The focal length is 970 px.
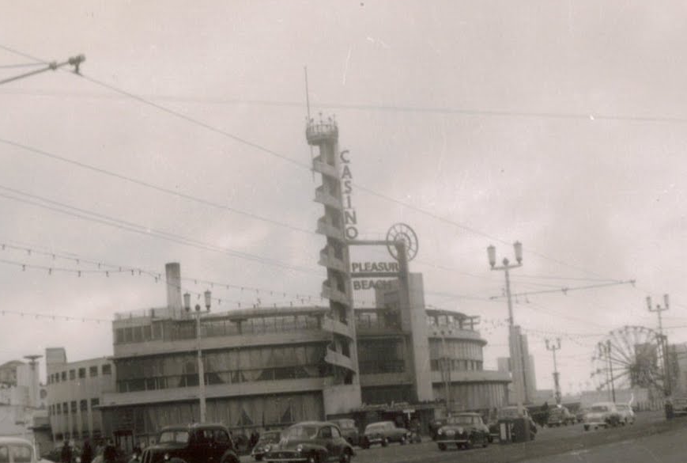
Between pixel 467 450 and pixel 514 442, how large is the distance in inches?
219

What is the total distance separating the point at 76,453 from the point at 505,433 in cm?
2311

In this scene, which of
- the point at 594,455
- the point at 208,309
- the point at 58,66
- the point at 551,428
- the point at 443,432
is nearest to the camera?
the point at 58,66

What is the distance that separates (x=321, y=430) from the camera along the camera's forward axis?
33.4 metres

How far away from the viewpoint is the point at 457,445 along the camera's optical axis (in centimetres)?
4400

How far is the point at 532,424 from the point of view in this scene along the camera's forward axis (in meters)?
48.8

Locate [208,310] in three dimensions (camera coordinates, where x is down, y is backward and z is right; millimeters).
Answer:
(4647, -56878, -7944)

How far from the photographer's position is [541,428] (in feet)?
244

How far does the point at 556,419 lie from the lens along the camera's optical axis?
77.7 metres

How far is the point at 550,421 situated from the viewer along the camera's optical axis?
3041 inches

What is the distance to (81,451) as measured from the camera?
166 feet

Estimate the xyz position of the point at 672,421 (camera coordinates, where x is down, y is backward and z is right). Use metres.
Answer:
(11.40, -58.47, 19.75)

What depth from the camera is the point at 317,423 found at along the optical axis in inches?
1322

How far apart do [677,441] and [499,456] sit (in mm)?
6436

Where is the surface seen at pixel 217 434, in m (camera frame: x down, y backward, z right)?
(6.18, -29.58, -3.86)

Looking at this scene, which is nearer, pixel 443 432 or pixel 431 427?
pixel 443 432

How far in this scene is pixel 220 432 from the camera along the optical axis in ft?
97.6

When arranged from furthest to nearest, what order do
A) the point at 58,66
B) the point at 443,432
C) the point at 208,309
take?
the point at 208,309 → the point at 443,432 → the point at 58,66

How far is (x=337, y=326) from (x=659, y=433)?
40.6m

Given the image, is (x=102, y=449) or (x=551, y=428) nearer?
(x=102, y=449)

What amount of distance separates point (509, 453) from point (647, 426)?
65.1 ft

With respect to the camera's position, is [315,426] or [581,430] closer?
[315,426]

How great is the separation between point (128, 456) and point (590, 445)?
25465 millimetres
